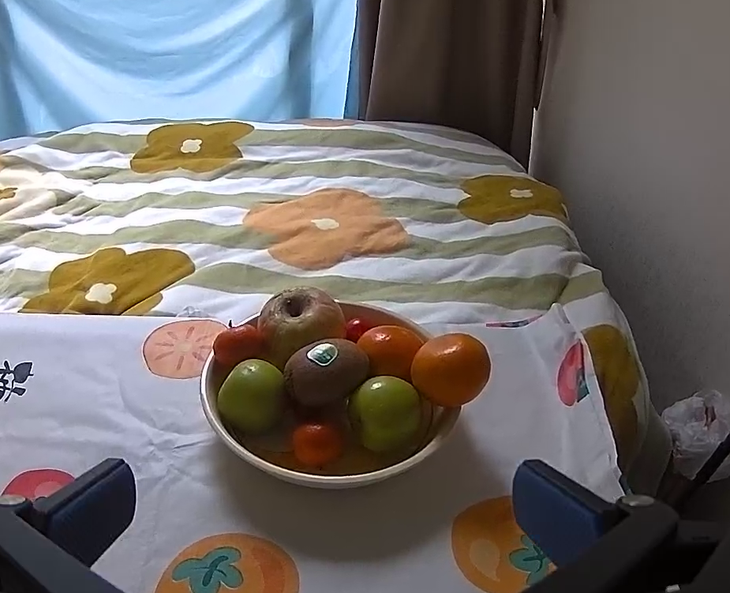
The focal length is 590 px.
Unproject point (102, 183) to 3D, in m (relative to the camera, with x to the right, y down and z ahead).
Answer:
(-0.573, -0.255, 1.190)

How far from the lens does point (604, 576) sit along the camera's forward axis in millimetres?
68

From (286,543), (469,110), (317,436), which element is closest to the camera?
(286,543)

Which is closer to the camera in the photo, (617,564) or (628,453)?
(617,564)

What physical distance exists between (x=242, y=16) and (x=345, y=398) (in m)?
1.478

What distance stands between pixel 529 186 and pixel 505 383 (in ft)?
2.700

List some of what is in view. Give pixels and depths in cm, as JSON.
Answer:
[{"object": "bed", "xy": [170, 211], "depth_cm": 107.8}, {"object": "bowl", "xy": [340, 471], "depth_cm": 40.5}]

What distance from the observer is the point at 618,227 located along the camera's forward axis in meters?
1.199

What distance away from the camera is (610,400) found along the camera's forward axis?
0.748 metres

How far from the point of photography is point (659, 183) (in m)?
1.039

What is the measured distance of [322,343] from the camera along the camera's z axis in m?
0.432

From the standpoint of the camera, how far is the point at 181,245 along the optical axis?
3.216 ft

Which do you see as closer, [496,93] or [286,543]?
[286,543]

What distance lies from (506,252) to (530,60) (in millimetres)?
754

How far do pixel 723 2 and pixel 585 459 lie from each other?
0.847m

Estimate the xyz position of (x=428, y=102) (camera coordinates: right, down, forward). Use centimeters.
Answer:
(18.3, -54.9, 160.1)

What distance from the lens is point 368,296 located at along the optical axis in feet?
2.995

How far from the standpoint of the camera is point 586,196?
1333mm
